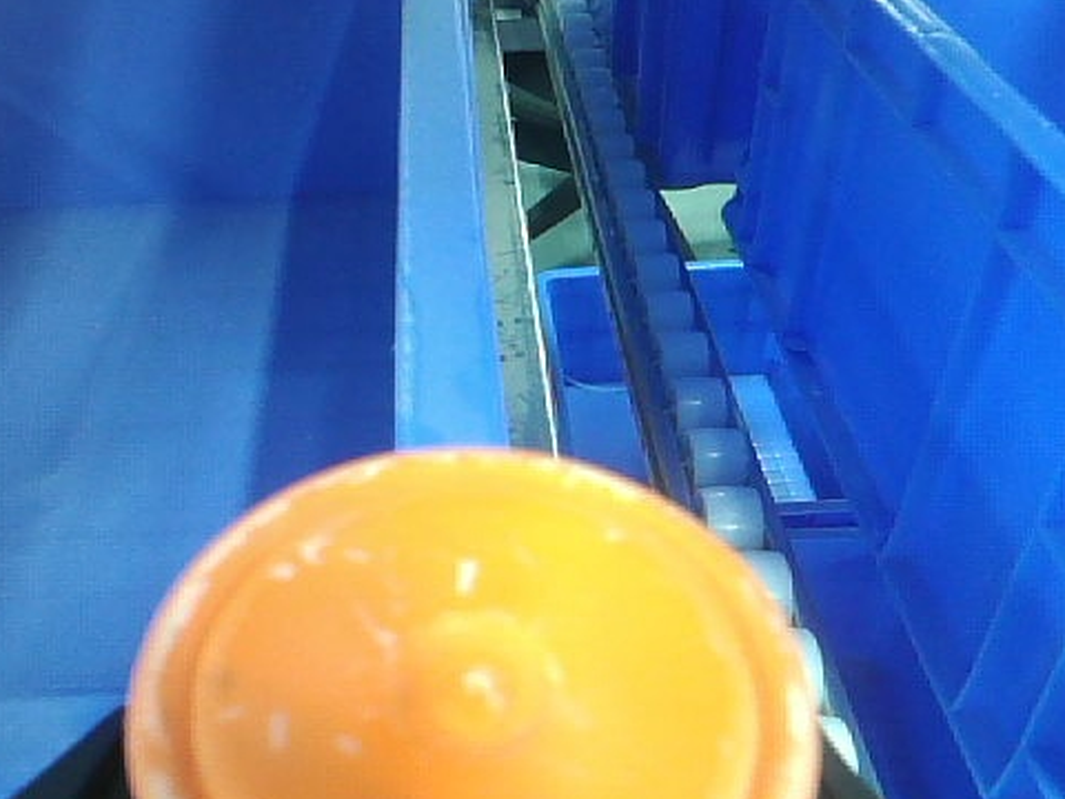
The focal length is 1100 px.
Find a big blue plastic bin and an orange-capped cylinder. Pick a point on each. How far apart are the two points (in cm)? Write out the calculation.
Big blue plastic bin: pixel (100, 234), depth ≈ 52.9 cm
Orange-capped cylinder: pixel (475, 733), depth ≈ 7.4 cm
Offset in the image plane ≈ 20.9 cm
Depth offset = 52.9 − 7.4 = 45.5 cm
Total distance = √(offset in the image plane² + depth offset²) = √(20.9² + 45.5²) = 50.1 cm
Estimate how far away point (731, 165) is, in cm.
57.9
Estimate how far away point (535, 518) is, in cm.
8.8
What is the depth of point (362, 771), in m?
0.073
